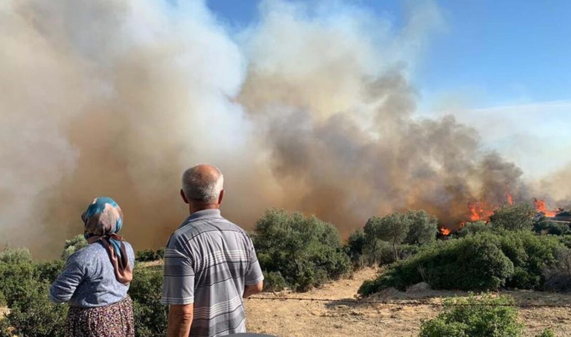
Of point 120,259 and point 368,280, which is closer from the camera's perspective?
point 120,259

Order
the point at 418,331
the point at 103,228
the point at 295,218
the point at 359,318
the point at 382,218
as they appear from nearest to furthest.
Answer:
1. the point at 103,228
2. the point at 418,331
3. the point at 359,318
4. the point at 295,218
5. the point at 382,218

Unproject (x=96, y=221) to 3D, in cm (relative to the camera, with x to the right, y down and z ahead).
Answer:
(-109, 30, 257)

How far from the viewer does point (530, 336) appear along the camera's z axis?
301 inches

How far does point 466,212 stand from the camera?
95.6 feet

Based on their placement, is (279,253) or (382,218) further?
(382,218)

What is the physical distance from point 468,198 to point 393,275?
17.7 meters

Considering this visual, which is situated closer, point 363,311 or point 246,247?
point 246,247

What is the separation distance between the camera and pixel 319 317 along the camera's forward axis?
1066 centimetres

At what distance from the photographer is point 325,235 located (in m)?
21.0

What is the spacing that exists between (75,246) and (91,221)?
634 inches

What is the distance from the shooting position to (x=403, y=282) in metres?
13.6

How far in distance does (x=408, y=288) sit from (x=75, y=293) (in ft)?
39.2

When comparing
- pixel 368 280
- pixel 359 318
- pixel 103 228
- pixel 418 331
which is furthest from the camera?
pixel 368 280

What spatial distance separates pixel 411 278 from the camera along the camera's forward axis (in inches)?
546

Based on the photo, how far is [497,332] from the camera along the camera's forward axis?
19.1ft

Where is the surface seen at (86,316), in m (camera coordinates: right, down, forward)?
(-1.14, 0.85, 2.54)

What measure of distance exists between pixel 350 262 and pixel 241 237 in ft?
55.8

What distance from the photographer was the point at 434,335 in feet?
20.0

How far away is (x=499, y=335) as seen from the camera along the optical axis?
5809mm

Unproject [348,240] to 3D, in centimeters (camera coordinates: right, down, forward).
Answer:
(330, 376, 2322)

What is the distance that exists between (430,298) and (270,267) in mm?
6660

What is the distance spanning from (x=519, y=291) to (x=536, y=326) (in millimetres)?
3454
